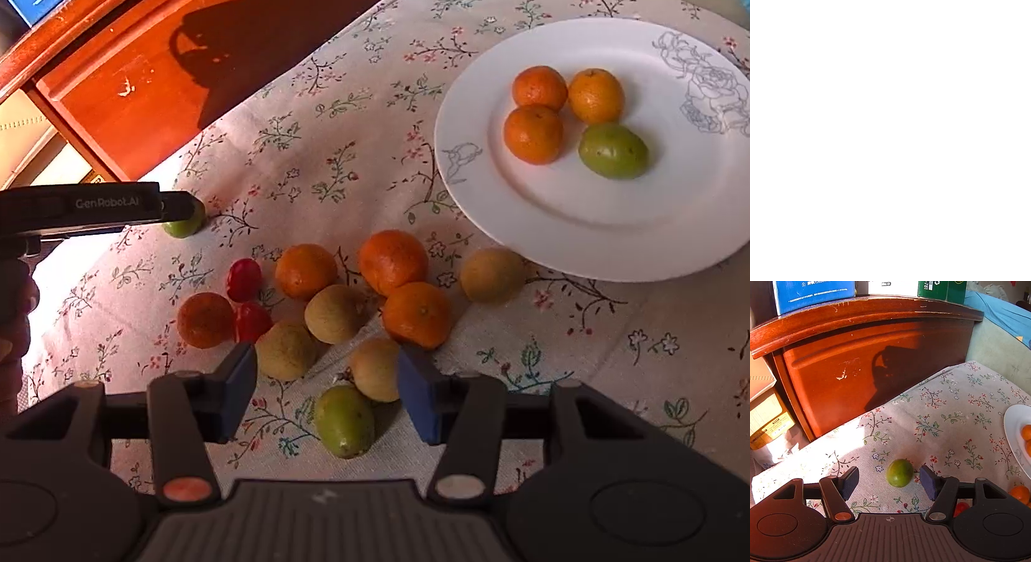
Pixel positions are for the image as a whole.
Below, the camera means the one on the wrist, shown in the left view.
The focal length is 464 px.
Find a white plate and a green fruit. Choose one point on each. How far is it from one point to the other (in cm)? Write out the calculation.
White plate: at (608, 255), depth ≈ 17.2 cm
Green fruit: at (344, 419), depth ≈ 17.4 cm
Difference across the image ≈ 13.2 cm
Depth difference = 17.4 − 17.2 = 0.2 cm
Total distance = √(difference across the image² + depth difference²) = √(13.2² + 0.2²) = 13.2 cm
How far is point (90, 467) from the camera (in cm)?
5.6
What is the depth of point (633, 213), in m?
0.18
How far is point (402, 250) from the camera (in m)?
0.21
